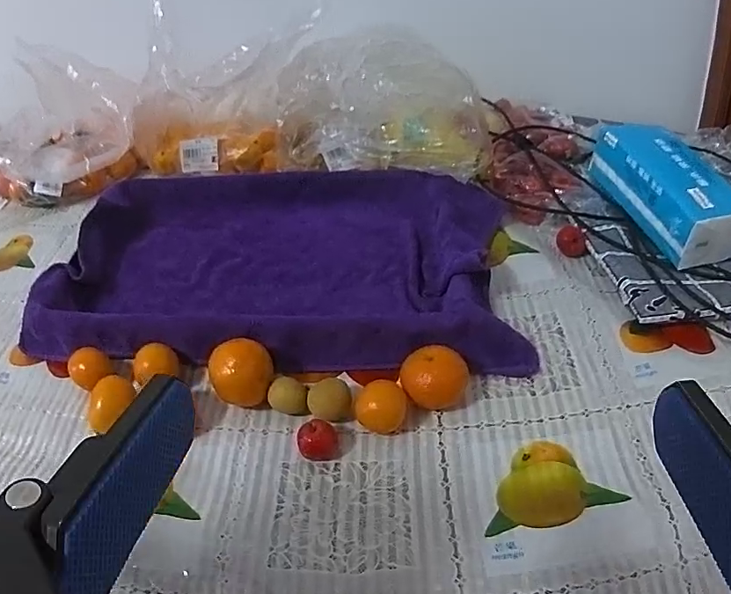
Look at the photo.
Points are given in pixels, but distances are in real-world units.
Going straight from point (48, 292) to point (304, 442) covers 10 in.
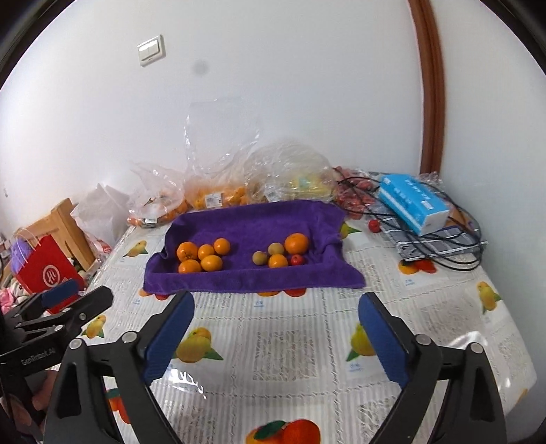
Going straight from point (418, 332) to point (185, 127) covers 21 in.
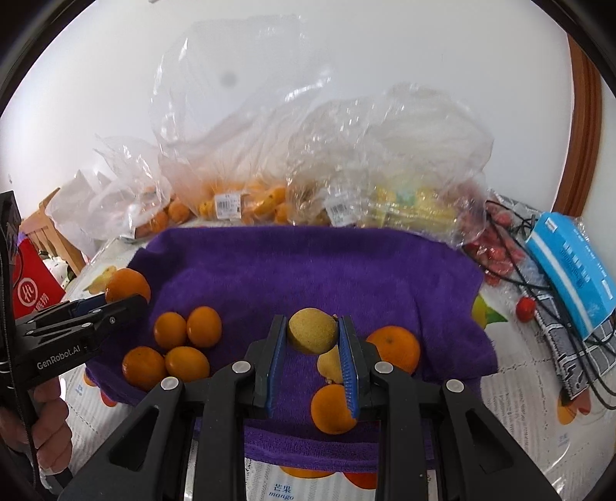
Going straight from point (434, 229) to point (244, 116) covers 9 in.
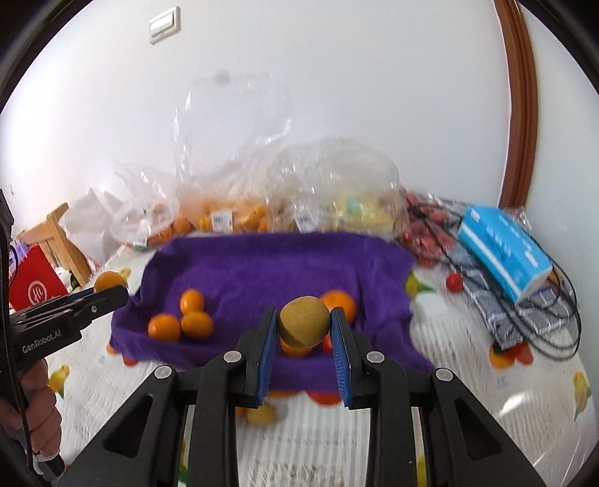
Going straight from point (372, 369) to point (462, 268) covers 11 in.
